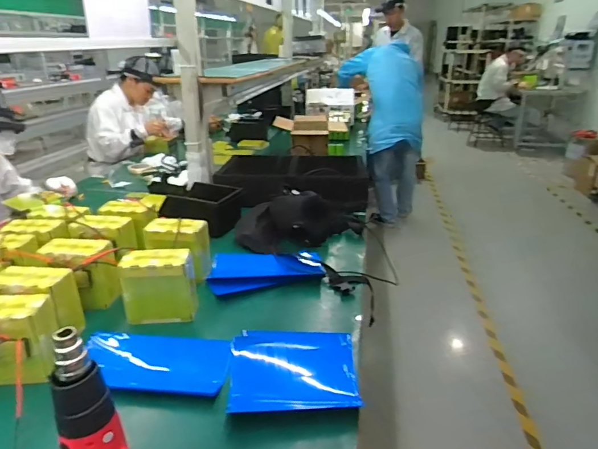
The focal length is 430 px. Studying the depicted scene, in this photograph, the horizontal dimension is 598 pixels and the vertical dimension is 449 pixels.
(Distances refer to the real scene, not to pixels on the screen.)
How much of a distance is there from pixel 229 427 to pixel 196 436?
0.052 meters

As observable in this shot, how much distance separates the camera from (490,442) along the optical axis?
1563 mm

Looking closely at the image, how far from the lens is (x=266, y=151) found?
2506mm

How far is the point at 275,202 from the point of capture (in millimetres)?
1261

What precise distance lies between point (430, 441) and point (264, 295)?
1133mm

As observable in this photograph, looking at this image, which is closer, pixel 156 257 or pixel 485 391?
pixel 156 257

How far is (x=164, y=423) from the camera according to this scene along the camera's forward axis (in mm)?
692

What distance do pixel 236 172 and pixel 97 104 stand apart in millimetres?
1019

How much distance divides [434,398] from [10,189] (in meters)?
1.877

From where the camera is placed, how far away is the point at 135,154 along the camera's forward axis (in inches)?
88.40

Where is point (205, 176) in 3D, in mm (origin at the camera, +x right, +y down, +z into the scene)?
(-335, -171, 1555)

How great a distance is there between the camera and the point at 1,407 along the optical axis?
711 mm

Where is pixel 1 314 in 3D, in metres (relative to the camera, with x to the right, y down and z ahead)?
(-0.504, 0.152, 0.731)

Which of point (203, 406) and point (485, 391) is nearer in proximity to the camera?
point (203, 406)

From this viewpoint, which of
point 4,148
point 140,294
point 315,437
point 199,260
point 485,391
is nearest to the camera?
point 315,437

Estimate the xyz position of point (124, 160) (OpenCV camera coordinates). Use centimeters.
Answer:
(-89.6, -32.9, 221.6)

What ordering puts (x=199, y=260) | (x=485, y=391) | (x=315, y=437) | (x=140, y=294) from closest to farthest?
1. (x=315, y=437)
2. (x=140, y=294)
3. (x=199, y=260)
4. (x=485, y=391)

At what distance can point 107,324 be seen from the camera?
91.9cm

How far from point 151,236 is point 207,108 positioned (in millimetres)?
627

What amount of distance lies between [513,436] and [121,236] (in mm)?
1447

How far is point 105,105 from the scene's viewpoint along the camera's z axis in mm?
2129

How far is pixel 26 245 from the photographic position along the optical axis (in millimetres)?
1001

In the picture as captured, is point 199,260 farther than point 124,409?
Yes
